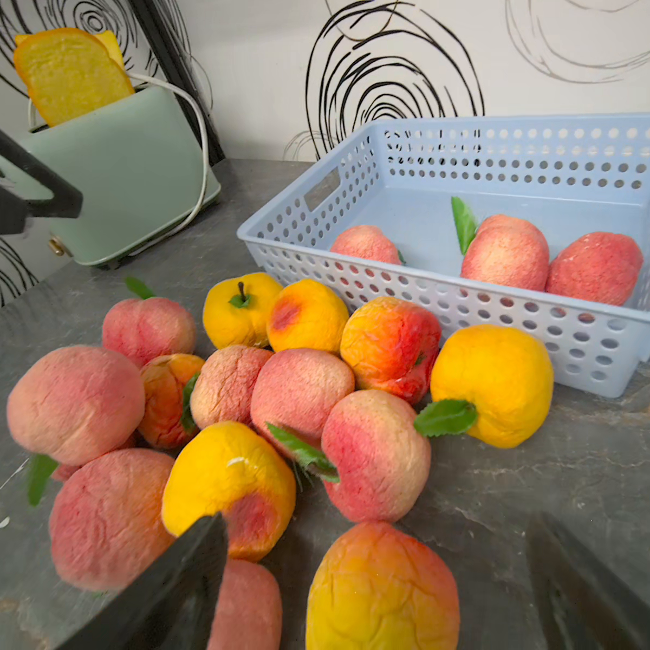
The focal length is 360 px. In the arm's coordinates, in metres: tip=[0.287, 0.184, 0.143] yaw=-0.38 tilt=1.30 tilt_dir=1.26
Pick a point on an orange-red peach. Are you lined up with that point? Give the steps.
Orange-red peach: at (383, 591)
Spot straight below the gripper: (419, 603)
Gap right in the image: about -0.014 m
Gap up in the image: about 0.003 m
Image right, in the arm's axes = (cos(yaw), sin(yaw)) = (cos(-0.38), sin(-0.38)) = (0.929, -0.371)
Image up, in the arm's axes = (-sin(yaw), cos(yaw)) = (0.371, 0.929)
Move = gap right * image right + gap up * image up = -0.014 * (0.929, -0.371) + 0.003 * (0.371, 0.929) = (-0.012, 0.008) m
New position = tip + move = (0.287, 0.184) + (-0.012, 0.008) = (0.275, 0.192) m
Distance to move = sqrt((-0.012)^2 + 0.008^2) = 0.014 m
Lined up (within 0.02 m)? 0.014 < 0.02, so yes
